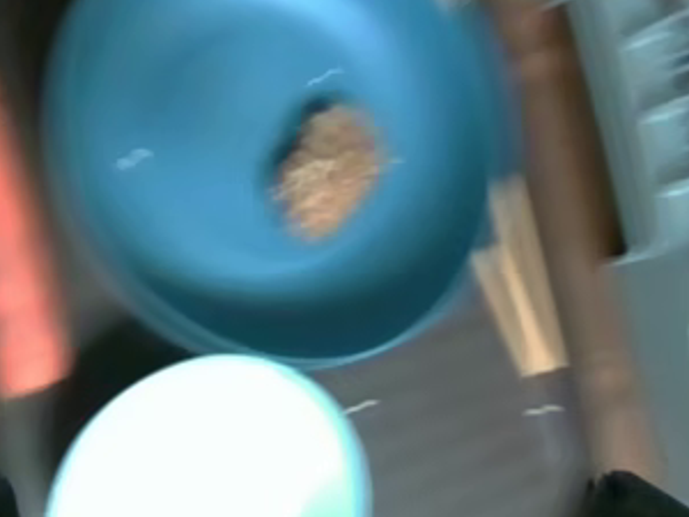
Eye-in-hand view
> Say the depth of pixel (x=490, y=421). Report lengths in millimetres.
392mm
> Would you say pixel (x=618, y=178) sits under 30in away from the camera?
Yep
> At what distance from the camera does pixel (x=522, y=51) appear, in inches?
16.7in
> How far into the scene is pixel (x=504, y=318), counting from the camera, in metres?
0.401m
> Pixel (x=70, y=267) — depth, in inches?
12.2in
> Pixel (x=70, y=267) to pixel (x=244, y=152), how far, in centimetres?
9.5cm
